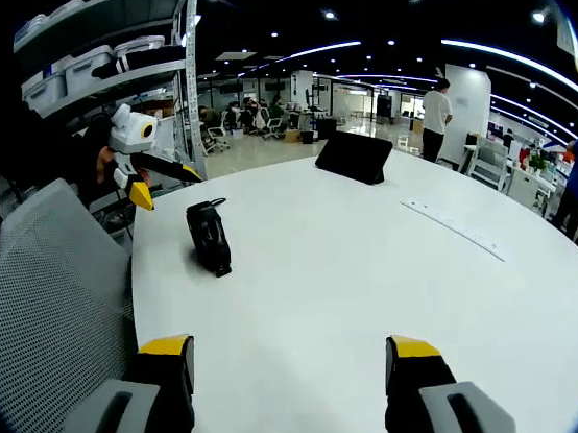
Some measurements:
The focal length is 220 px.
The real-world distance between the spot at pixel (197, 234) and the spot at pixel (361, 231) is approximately 1 ft.
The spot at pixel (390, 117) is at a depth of 17 ft.
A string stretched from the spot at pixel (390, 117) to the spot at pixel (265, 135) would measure 11 ft.
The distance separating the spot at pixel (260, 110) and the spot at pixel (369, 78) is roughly 11 ft.
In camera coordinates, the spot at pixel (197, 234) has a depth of 1 ft.
